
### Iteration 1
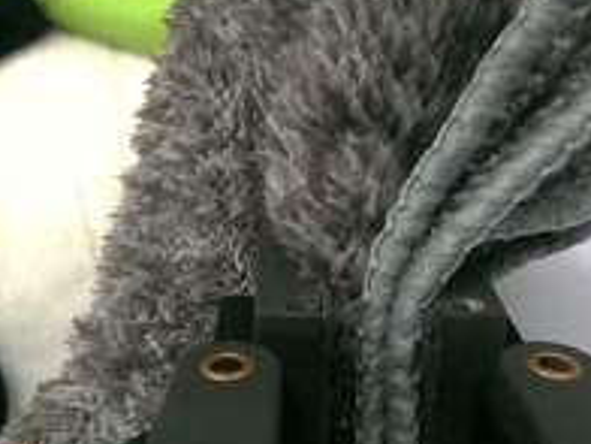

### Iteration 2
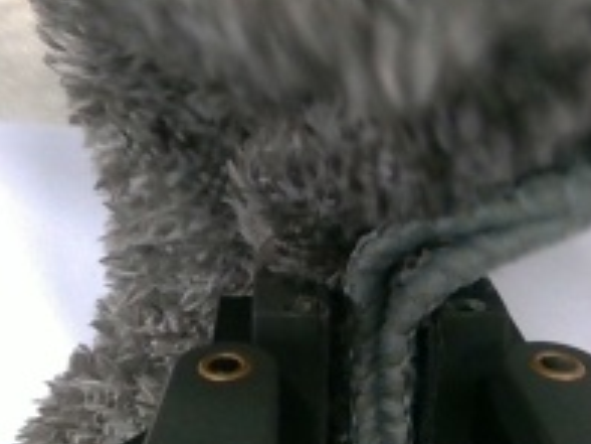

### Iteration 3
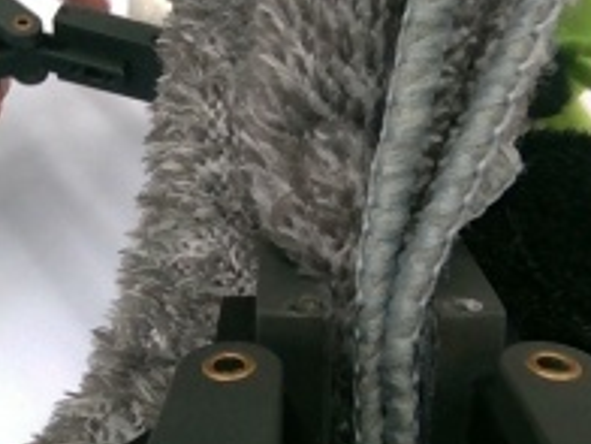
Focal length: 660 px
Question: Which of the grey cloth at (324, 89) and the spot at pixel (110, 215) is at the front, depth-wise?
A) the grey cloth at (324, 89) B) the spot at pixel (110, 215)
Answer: A) the grey cloth at (324, 89)

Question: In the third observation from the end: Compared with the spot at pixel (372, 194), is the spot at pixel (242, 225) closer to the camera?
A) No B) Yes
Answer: A) No

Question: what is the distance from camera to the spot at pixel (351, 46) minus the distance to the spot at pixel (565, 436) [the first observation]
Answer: 0.028 meters

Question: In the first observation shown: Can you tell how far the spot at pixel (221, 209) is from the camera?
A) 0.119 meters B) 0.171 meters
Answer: A) 0.119 meters

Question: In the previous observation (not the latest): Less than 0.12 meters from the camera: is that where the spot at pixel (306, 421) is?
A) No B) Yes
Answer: B) Yes

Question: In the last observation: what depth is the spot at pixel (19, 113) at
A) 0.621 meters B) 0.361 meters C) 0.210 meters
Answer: B) 0.361 meters

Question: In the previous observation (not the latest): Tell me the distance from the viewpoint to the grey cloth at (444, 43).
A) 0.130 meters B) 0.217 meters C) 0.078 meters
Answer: C) 0.078 meters

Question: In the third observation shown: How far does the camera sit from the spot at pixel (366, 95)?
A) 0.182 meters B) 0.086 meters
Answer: B) 0.086 meters

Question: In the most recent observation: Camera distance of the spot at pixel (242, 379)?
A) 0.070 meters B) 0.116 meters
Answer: A) 0.070 meters

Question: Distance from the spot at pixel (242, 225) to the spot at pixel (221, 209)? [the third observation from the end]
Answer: 0.006 meters

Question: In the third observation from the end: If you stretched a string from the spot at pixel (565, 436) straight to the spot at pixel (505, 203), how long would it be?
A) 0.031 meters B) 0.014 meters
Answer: A) 0.031 meters

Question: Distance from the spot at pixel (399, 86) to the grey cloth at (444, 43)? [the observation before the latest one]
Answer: 0.008 meters

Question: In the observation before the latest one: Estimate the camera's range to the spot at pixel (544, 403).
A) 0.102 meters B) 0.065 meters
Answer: B) 0.065 meters

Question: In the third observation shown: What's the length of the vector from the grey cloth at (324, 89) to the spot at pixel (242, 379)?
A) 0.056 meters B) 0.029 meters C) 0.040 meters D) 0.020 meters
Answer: C) 0.040 meters

